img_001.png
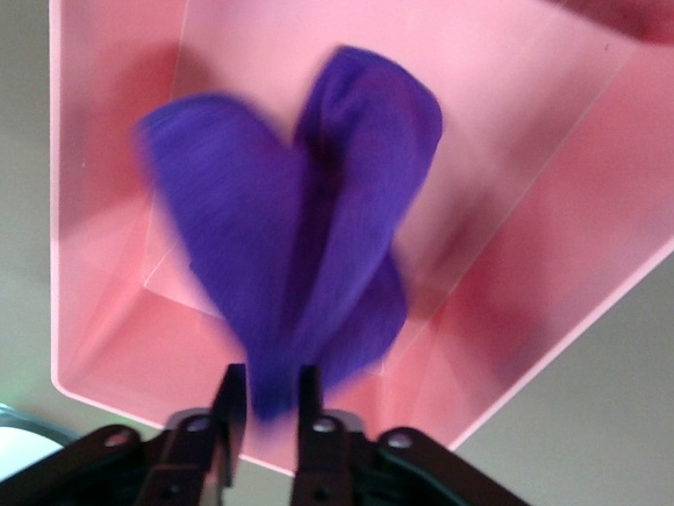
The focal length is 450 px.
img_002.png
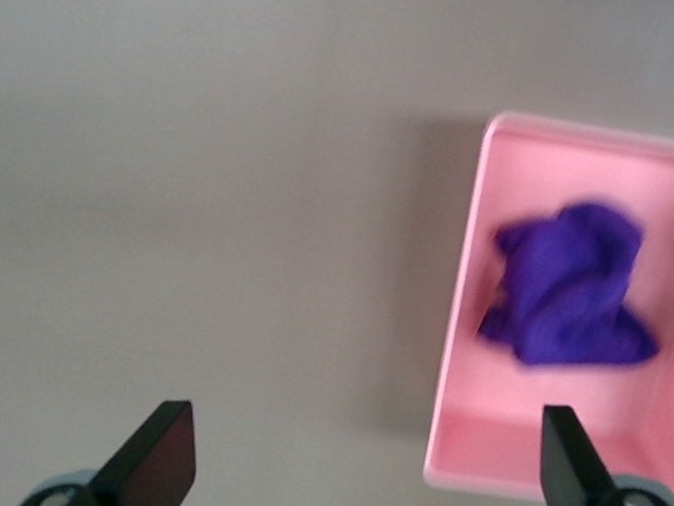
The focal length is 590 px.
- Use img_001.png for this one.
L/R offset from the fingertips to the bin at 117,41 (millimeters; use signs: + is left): 72
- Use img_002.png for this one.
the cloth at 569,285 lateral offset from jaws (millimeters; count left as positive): -152
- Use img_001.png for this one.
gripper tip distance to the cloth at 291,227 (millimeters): 62
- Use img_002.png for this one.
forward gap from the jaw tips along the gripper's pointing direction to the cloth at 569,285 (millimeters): 356
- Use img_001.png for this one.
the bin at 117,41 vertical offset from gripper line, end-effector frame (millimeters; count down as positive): -137
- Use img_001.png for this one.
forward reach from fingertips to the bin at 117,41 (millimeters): 50
